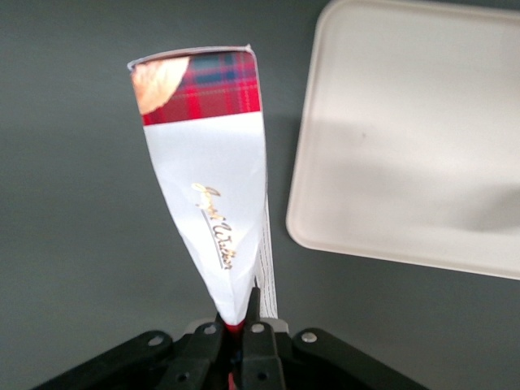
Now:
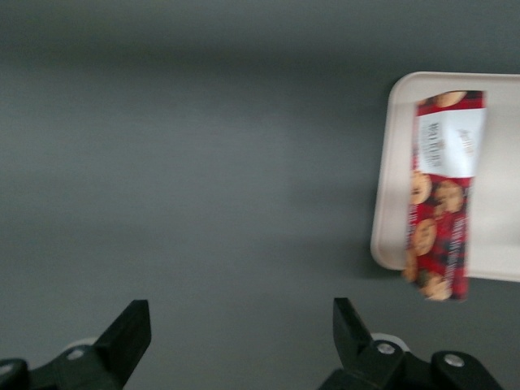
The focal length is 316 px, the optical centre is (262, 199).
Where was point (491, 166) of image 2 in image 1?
[436, 130]
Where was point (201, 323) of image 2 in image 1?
[87, 301]
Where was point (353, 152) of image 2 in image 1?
[271, 99]
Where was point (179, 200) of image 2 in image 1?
[53, 148]
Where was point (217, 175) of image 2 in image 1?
[100, 118]
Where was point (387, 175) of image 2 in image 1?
[312, 133]
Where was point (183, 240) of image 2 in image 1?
[60, 200]
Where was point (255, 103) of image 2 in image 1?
[147, 23]
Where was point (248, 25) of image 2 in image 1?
out of view
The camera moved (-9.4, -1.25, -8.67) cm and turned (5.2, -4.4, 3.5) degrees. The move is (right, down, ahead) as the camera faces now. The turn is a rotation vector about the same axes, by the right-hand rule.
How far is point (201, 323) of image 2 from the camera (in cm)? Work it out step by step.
Same point in image 1: (87, 301)
Lens distortion: small
With the camera's turn undone = (87, 301) rotated by (-5.2, 4.4, -3.5) degrees = (119, 339)
Parallax in x = 119 - 201 = -82 px
Pixels from centre = 119 - 262 = -143 px
Depth = (focal length · move right - pixels from centre · move ahead) / parallax = (316 · (-9.4) - (-143) · (-8.67)) / (-82) = (-2970.4 - 1239.81) / (-82) = -4210.21 / (-82) = 51.3 cm
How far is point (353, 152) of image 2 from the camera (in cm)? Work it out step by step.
Same point in image 1: (271, 99)
Lens distortion: small
With the camera's turn undone = (271, 99) rotated by (-5.2, 4.4, -3.5) degrees = (290, 128)
Parallax in x = 290 - 353 = -63 px
Pixels from centre = 290 - 262 = 28 px
Depth = (focal length · move right - pixels from centre · move ahead) / parallax = (316 · (-9.4) - 28 · (-8.67)) / (-63) = (-2970.4 - (-242.76)) / (-63) = -2727.64 / (-63) = 43.3 cm
